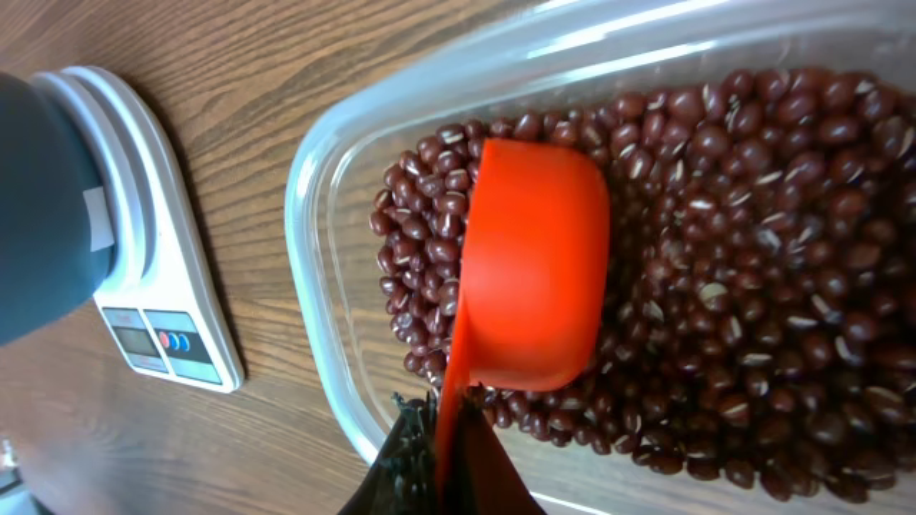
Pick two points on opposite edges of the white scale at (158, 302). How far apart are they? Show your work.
Physical size ≈ 21.3 cm
Edges: (84, 68), (183, 382)
Size in the image = √((183 − 84)² + (382 − 68)²) = 329 px
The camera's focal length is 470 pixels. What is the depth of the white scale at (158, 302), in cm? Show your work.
Depth = focal length × physical size / size in the image = 470 × 21.3 / 329 = 30.4 cm
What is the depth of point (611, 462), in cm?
17.8
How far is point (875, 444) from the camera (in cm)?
9.4
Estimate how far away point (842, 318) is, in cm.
9.5
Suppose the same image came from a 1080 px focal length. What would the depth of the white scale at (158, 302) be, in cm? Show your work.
Depth = focal length × physical size / size in the image = 1080 × 21.3 / 329 = 69.9 cm
